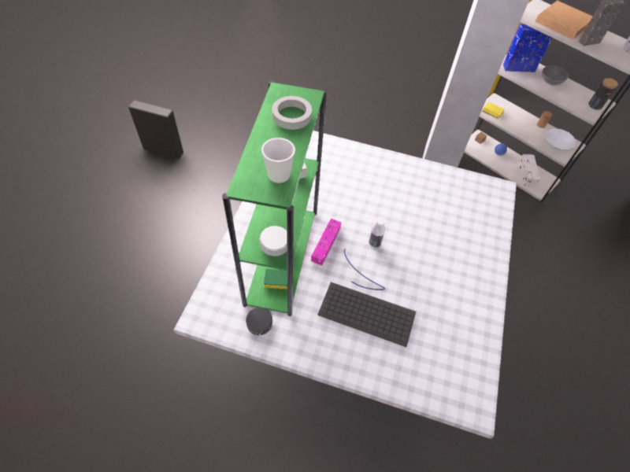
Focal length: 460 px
Operator: Does the camera see the cup @ (278,153) at a greater distance than the can @ (273,241)?
Robot: no
Operator: How far does the camera sit from the sponge @ (276,278)?
Robot: roughly 1.55 m
Operator: Estimate the distance between the camera and the spot at pixel (205,304).
Robot: roughly 1.52 m
Operator: Depth of the spot at pixel (290,266) from the viewer?
Robot: roughly 1.25 m
